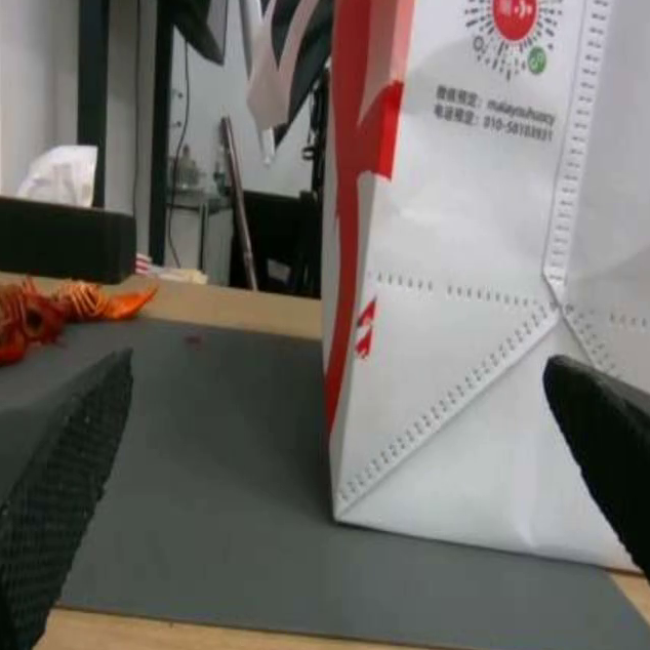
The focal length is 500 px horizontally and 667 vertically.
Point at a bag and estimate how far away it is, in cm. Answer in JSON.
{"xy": [468, 282], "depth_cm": 23.2}
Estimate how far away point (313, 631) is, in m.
0.186
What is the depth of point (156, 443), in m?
0.308
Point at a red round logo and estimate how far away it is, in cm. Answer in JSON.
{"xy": [517, 5], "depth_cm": 21.4}
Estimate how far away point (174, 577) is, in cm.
20.4
